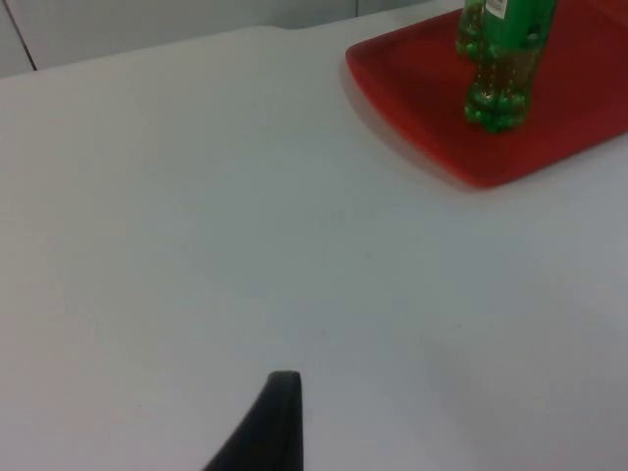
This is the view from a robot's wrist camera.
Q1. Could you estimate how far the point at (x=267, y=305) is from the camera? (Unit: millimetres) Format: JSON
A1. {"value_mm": 474}

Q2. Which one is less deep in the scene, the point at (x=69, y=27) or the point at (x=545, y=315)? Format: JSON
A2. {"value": "point at (x=545, y=315)"}

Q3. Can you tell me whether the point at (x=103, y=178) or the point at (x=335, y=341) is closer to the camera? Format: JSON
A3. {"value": "point at (x=335, y=341)"}

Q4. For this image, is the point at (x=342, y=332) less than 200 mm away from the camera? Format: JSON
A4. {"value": false}

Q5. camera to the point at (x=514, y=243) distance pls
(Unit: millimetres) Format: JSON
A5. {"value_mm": 509}

